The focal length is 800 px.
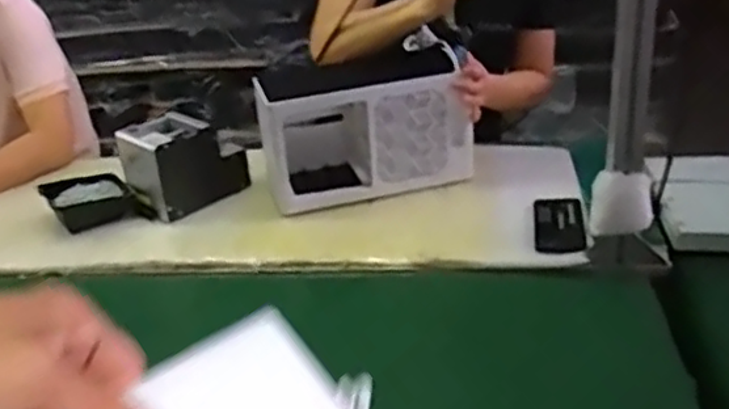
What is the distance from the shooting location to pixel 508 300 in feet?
3.58

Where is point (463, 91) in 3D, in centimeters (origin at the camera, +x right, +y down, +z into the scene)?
(16.8, -19.2, 135.9)

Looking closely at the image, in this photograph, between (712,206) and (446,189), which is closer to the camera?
(712,206)

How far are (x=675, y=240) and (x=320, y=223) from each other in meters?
0.56

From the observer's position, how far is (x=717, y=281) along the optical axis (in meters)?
1.15

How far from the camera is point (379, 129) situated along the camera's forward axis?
4.476 ft

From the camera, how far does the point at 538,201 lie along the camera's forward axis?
133.5 cm

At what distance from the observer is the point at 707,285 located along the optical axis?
3.770ft

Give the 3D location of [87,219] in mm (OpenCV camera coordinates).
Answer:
(-496, 27, 1427)

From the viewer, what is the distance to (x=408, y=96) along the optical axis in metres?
1.35

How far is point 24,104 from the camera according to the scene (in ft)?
5.50

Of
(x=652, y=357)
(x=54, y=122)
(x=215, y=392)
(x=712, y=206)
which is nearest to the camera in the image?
(x=215, y=392)

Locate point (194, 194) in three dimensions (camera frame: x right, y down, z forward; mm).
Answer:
(-305, -18, 1436)

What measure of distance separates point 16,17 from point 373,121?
88.2 cm

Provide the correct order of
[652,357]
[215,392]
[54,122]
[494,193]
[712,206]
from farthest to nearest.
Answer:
[54,122], [494,193], [712,206], [652,357], [215,392]

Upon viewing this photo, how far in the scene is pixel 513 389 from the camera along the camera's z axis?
1050 mm

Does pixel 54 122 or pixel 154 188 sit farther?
pixel 54 122

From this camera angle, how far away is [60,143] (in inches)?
66.46

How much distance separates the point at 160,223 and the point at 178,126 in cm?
17.9

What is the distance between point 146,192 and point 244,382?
108.9 centimetres

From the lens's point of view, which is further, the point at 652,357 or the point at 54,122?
the point at 54,122

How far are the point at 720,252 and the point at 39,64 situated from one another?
4.597 feet

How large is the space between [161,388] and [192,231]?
98.0cm
